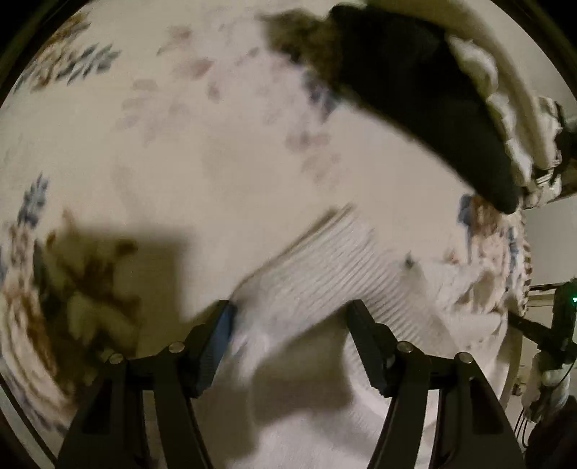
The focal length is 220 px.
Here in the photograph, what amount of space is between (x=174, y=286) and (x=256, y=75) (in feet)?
0.498

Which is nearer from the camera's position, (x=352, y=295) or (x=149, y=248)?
(x=149, y=248)

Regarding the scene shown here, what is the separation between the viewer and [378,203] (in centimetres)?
14.1

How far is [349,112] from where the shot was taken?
14.5 centimetres

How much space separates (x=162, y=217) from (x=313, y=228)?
81 mm

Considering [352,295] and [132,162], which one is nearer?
[132,162]

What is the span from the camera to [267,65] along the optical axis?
132mm

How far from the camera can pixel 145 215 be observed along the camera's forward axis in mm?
92

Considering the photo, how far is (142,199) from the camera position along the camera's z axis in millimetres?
92

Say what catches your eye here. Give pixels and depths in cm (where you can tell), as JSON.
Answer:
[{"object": "white ribbed garment", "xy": [325, 267]}, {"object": "floral blanket", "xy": [180, 144], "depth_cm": 10.2}, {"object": "black garment", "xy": [415, 90], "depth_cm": 11.9}]

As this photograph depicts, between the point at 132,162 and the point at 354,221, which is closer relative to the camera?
the point at 132,162

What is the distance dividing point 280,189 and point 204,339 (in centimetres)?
8.5

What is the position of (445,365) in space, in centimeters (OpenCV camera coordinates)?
(6.1, 4.8, 6.3)

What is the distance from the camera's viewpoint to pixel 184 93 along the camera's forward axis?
10.6 cm

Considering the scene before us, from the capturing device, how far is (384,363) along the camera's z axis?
69mm

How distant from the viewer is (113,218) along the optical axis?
8.5cm

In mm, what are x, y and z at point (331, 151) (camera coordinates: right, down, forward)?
(25, -61, 133)

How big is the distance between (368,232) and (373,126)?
0.089 meters
